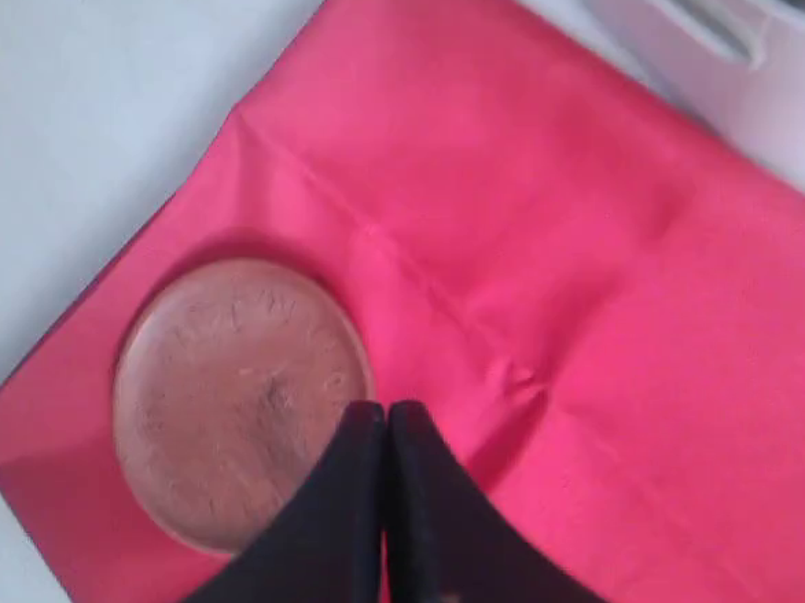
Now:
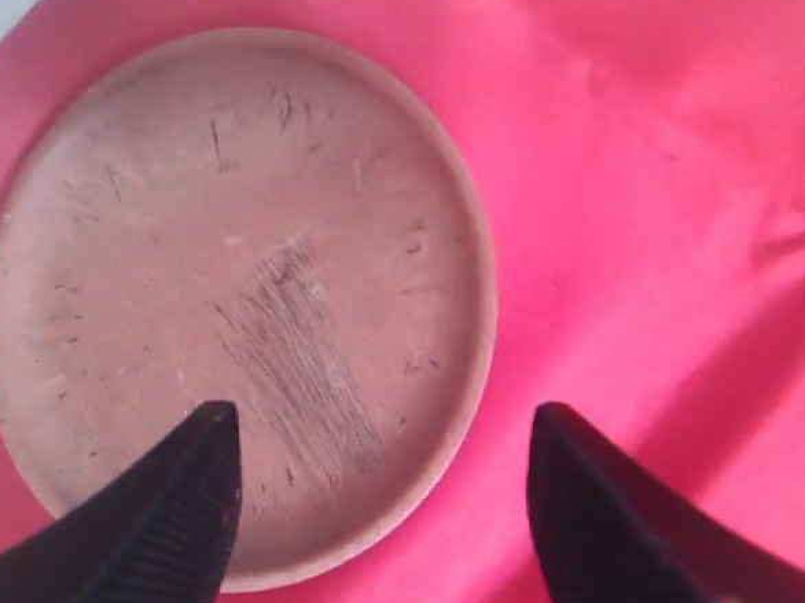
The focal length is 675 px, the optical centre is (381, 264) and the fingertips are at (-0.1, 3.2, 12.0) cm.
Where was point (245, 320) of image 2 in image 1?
[251, 417]
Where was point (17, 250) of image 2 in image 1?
[129, 375]
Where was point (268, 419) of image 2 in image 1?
[263, 471]
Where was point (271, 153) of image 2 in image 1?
[263, 323]
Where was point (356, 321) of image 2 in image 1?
[308, 418]
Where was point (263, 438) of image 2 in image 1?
[261, 482]
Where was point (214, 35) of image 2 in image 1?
[234, 258]
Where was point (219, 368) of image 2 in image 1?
[237, 443]
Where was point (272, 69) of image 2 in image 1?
[263, 279]
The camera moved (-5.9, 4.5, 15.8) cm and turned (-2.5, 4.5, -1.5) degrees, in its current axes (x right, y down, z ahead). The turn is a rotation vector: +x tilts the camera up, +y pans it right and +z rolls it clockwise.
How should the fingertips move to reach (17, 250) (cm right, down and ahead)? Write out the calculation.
In image 1: (129, 375)
Lens distortion: small
Corrected for the turn = (129, 375) rotated by (2.5, -4.5, 1.5) degrees = (66, 341)
Shift in y = 341 − 250 = 91 px
Pixels from centre = 341 − 264 = 77 px
Depth = (focal length × move down − pixels from centre × move ahead) / shift = (675 × 4.5 − 77 × 15.8) / 91 = (3037.5 − 1216.6) / 91 = 1820.9 / 91 = 20.0 cm
Right of the camera = (x − centre x) × depth / focal length = (17 − 381) × 20.0 / 675 = -10.8 cm
Down from the camera = (y − centre y) × depth / focal length = (250 − 264) × 20.0 / 675 = -0.4 cm
From the fingertips = (right, down, depth) − fingertips = (-10.8, -0.4, 20.0) − (-0.1, 3.2, 12.0) = (-10.7, -3.6, 8.0) cm
Between the fingers? no
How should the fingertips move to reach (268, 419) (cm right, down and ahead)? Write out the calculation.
In image 1: (263, 471)
Lens distortion: small
Corrected for the turn = (263, 471) rotated by (2.5, -4.5, 1.5) degrees = (204, 439)
Shift in x = 204 − 268 = -64 px
Pixels from centre = 204 − 381 = -177 px
Depth = (focal length × move right − pixels from centre × move ahead) / shift = (675 × (-5.9) − (-177) × 15.8) / (-64) = (-3982.5 − (-2796.6)) / (-64) = -1185.9 / (-64) = 18.5 cm
Right of the camera = (x − centre x) × depth / focal length = (268 − 381) × 18.5 / 675 = -3.1 cm
Down from the camera = (y − centre y) × depth / focal length = (419 − 264) × 18.5 / 675 = 4.2 cm
From the fingertips = (right, down, depth) − fingertips = (-3.1, 4.2, 18.5) − (-0.1, 3.2, 12.0) = (-3.0, 1.0, 6.5) cm
Between the fingers? no
